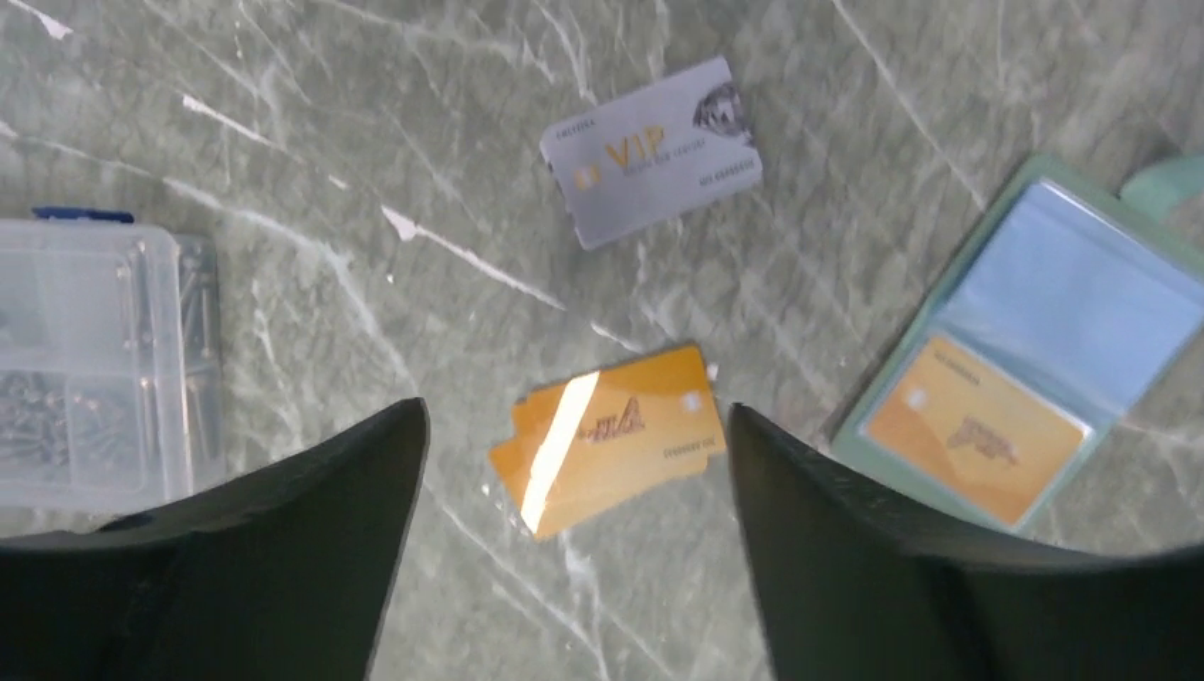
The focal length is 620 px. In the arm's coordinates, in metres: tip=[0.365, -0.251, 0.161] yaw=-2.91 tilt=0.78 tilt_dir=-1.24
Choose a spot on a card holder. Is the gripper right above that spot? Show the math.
Card holder: at (1059, 318)
Going straight down, the gripper lands at: (618, 346)
Error right in the image ≈ 0.195 m
Error up in the image ≈ 0.018 m
Image right, in the arm's axes = (cos(yaw), sin(yaw)) = (cos(-2.91), sin(-2.91)) = (-0.973, -0.230)
Image up, in the arm's axes = (-sin(yaw), cos(yaw)) = (0.230, -0.973)
Move = error right · image right + error up · image up = 0.195 · (-0.973, -0.230) + 0.018 · (0.230, -0.973) = (-0.186, -0.062) m
New position = tip + move = (0.365, -0.251) + (-0.186, -0.062) = (0.179, -0.313) m
Distance to move = √((-0.186)² + (-0.062)²) = 0.196 m
Lined up (within 0.02 m)? 0.196 ≥ 0.02, so no
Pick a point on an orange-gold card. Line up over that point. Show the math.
Orange-gold card: at (963, 422)
Going straight down, the gripper lands at: (618, 346)
Error right in the image ≈ 0.159 m
Error up in the image ≈ -0.030 m
Image right, in the arm's axes = (cos(yaw), sin(yaw)) = (cos(-2.91), sin(-2.91)) = (-0.973, -0.230)
Image up, in the arm's axes = (-sin(yaw), cos(yaw)) = (0.230, -0.973)
Move = error right · image right + error up · image up = 0.159 · (-0.973, -0.230) + (-0.030) · (0.230, -0.973) = (-0.162, -0.007) m
New position = tip + move = (0.365, -0.251) + (-0.162, -0.007) = (0.203, -0.258) m
Distance to move = √((-0.162)² + (-0.007)²) = 0.162 m
Lined up to begin with (within 0.02 m)? 0.162 ≥ 0.02, so no
